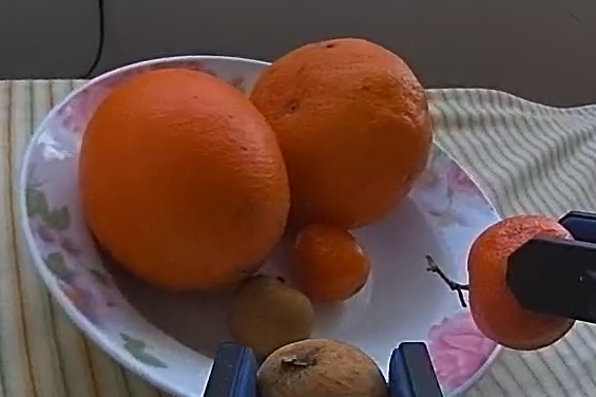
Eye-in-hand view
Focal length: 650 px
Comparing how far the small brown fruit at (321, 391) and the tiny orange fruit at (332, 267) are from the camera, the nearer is the small brown fruit.
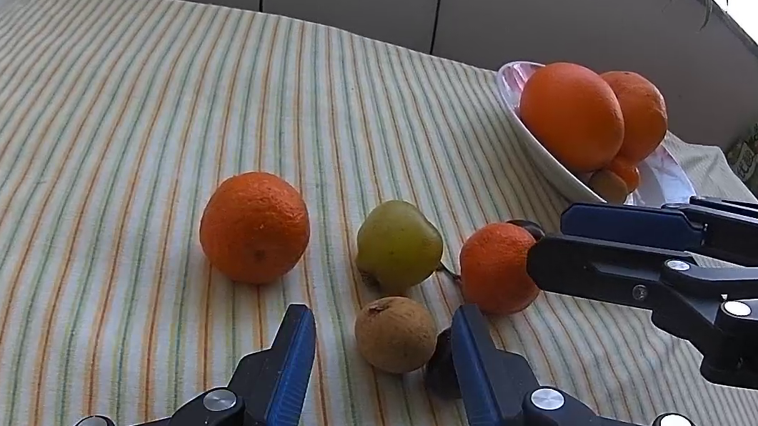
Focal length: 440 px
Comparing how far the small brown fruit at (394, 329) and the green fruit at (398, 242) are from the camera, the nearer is the small brown fruit.
